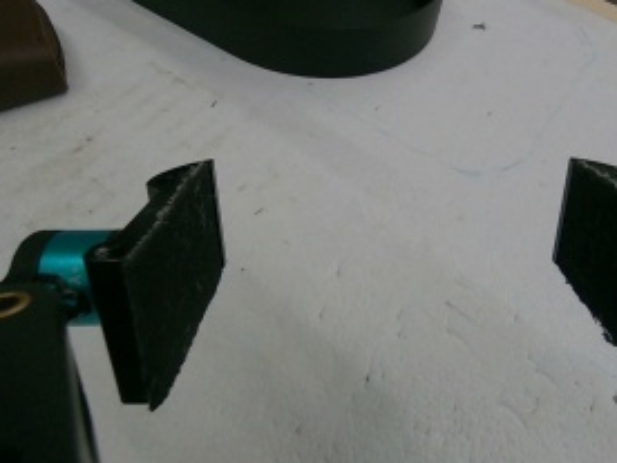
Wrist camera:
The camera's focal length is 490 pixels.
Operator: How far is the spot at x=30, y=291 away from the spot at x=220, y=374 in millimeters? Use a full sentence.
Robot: The straight-line distance between the spot at x=30, y=291 and the spot at x=220, y=374 is 99 mm.
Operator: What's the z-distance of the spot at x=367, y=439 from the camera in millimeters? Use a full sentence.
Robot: The camera is separated from the spot at x=367, y=439 by 152 mm.
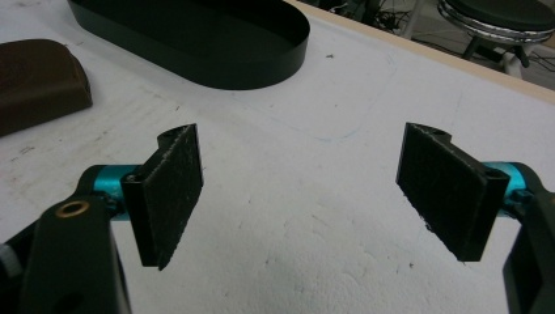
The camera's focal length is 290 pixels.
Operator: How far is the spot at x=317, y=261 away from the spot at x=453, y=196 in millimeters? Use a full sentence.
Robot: The straight-line distance between the spot at x=317, y=261 and the spot at x=453, y=196 is 101 mm.
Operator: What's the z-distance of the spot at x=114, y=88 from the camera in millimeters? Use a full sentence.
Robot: The camera is separated from the spot at x=114, y=88 by 254 mm.
